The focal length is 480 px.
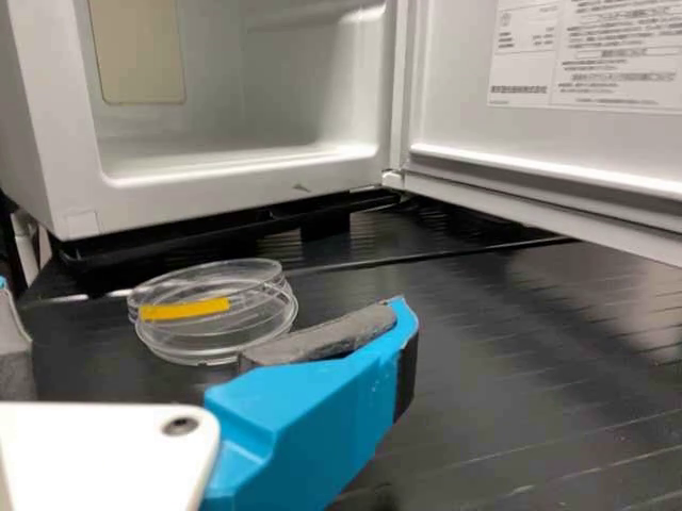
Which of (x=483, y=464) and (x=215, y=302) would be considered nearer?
(x=483, y=464)

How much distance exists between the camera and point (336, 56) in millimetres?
525

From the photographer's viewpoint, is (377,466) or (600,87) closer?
(377,466)

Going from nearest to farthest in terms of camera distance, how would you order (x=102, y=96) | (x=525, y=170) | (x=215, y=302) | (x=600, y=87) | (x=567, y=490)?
(x=567, y=490) < (x=215, y=302) < (x=600, y=87) < (x=525, y=170) < (x=102, y=96)

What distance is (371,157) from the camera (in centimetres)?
50.6

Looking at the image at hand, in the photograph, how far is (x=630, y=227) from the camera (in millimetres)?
289

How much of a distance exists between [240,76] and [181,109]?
0.318 feet

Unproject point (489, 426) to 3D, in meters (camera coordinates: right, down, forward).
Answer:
(0.066, 0.075, 0.208)

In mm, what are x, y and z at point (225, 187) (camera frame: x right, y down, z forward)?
(-93, -53, 396)

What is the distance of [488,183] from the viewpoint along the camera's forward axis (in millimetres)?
386

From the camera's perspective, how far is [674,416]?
210 mm

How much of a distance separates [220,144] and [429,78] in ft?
0.857

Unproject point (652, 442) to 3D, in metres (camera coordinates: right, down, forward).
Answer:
(0.129, 0.078, 0.196)

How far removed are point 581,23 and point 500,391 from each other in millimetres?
228

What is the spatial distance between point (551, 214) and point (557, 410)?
0.543ft

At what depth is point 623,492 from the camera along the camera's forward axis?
0.172m

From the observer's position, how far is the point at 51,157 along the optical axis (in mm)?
303

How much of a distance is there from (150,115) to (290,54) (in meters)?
0.196

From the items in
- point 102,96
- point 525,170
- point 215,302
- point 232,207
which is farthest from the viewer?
point 102,96

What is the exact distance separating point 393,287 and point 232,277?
4.55 inches

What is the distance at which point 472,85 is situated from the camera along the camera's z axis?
38.6 centimetres

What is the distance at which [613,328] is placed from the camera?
0.938 feet

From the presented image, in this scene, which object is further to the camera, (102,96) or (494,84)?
(102,96)
